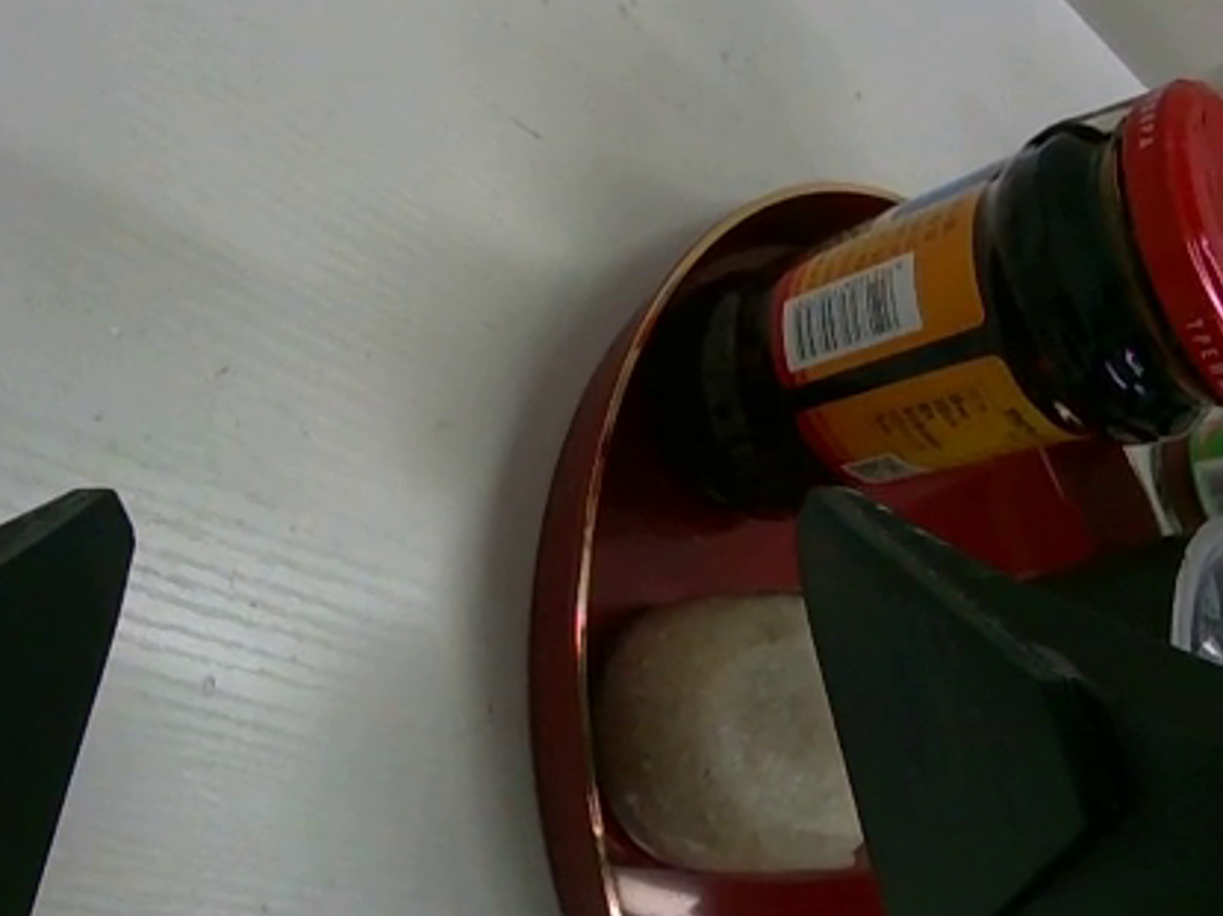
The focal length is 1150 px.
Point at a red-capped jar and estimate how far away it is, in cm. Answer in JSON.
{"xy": [1115, 284], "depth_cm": 20.6}
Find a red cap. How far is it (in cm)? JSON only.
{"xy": [1218, 225], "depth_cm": 20.5}
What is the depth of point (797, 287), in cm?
27.0
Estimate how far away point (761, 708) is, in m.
0.237
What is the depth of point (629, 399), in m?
0.294
